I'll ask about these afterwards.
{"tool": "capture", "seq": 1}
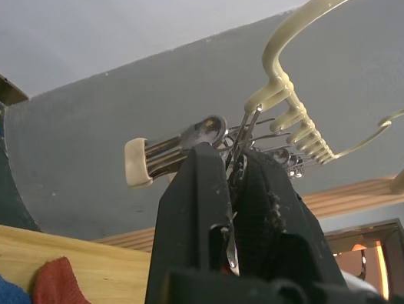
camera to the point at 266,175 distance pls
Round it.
Roughly 0.08 m
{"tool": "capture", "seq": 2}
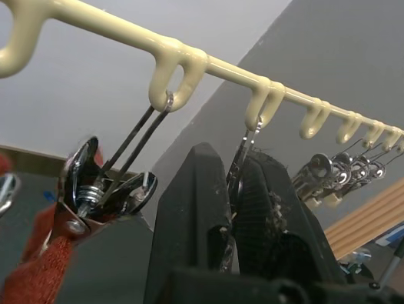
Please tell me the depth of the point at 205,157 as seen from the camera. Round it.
Roughly 0.08 m
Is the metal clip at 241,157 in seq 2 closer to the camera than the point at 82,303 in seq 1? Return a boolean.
True
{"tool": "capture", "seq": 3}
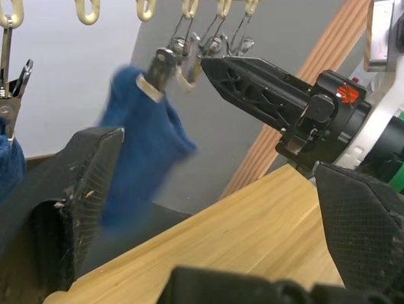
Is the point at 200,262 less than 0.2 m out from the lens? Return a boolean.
False
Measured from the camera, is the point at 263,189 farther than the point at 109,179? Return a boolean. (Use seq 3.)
True
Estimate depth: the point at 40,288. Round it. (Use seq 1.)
Roughly 0.30 m
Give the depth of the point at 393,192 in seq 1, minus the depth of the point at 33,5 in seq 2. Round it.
0.40 m
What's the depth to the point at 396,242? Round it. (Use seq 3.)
Roughly 0.07 m
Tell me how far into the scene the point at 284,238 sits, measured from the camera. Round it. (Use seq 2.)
Roughly 0.06 m
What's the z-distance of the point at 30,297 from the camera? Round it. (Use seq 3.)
Roughly 0.07 m
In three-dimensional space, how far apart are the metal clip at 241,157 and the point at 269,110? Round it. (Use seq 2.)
Roughly 0.03 m
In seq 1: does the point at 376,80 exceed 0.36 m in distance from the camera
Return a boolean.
True
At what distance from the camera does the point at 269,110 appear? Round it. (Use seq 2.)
Roughly 0.12 m
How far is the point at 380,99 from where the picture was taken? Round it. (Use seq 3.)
Roughly 0.17 m
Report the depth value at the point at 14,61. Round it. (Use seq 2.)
Roughly 0.07 m
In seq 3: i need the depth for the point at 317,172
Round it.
Roughly 0.11 m
